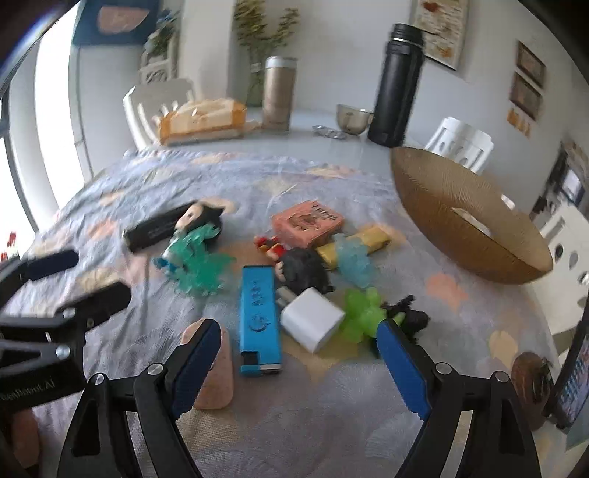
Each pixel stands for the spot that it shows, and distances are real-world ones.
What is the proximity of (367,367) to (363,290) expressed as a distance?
0.206 ft

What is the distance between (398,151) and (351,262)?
19.9 centimetres

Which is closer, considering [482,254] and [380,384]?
[380,384]

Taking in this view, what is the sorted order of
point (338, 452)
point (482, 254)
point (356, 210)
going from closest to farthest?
1. point (338, 452)
2. point (482, 254)
3. point (356, 210)

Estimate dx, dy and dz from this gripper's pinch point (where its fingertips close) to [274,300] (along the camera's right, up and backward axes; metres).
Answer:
(-0.016, 0.010, -0.018)

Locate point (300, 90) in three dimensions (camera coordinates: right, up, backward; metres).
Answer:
(0.017, 0.745, -0.785)

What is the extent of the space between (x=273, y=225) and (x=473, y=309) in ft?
0.699

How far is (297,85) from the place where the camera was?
0.765m

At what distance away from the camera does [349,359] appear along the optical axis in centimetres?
13.5

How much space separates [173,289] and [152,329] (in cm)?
3.7

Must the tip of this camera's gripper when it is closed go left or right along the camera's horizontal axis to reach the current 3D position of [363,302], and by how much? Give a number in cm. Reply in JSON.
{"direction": "right", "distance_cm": 4.3}

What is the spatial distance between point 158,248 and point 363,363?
0.641 feet

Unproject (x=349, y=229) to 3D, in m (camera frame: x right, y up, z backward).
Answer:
(0.055, 0.033, -0.230)

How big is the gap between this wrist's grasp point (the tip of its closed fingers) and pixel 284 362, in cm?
2.7

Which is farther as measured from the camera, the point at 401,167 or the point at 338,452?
the point at 401,167

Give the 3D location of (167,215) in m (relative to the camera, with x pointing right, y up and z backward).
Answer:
(-0.121, 0.043, -0.184)

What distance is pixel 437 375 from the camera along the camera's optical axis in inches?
2.45

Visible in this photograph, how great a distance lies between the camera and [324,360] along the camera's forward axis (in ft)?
0.437

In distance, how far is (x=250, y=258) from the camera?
7.40 inches

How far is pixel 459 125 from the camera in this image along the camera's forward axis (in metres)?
0.570

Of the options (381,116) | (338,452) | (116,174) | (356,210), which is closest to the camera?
(338,452)

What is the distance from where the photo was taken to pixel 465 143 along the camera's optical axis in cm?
54.9

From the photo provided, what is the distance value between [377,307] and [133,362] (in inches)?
6.44

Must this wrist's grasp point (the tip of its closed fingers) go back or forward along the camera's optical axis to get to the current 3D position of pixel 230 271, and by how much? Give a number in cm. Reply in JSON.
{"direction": "forward", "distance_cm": 4.6}

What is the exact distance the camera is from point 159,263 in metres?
0.158

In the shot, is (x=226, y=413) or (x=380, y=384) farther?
(x=380, y=384)

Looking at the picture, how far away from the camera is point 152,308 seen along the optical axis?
0.141m
